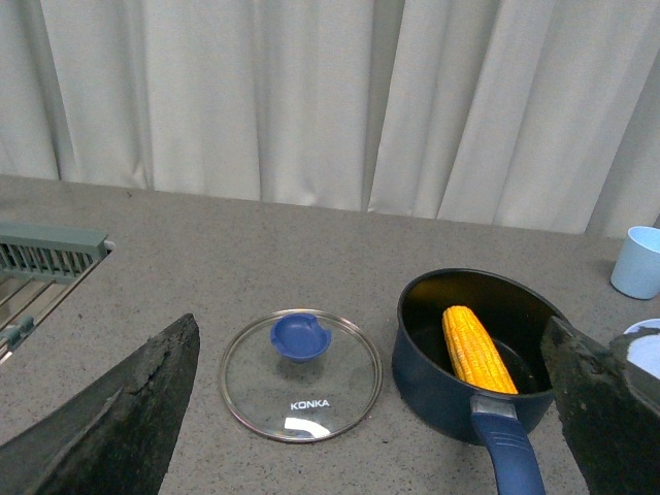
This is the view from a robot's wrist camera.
The lid near (301,371) sideways from the fingers: how far, in centimeters?
Answer:
3.8 to the left
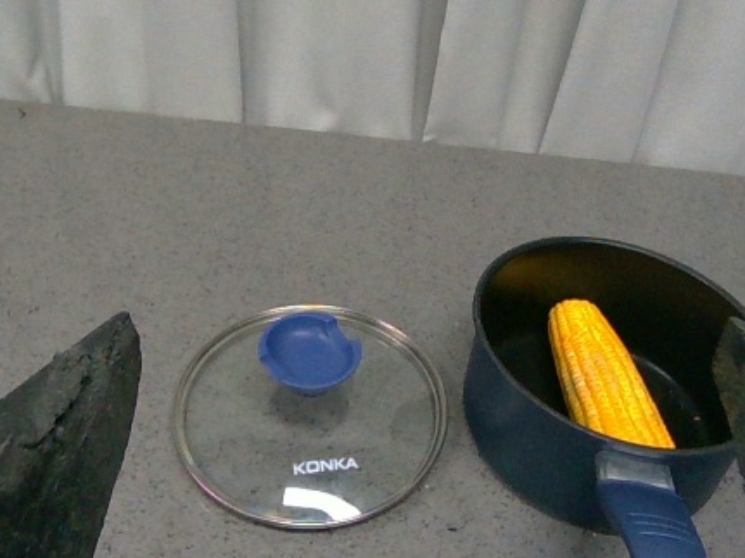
The pot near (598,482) sideways from the fingers: how far, in centimeters?
Answer:
10.1 to the right
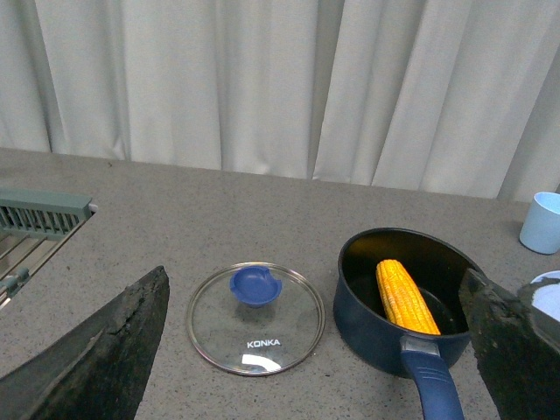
The lid near (255,317) sideways from the fingers: how far, in centimeters?
Answer:
3.8 to the left
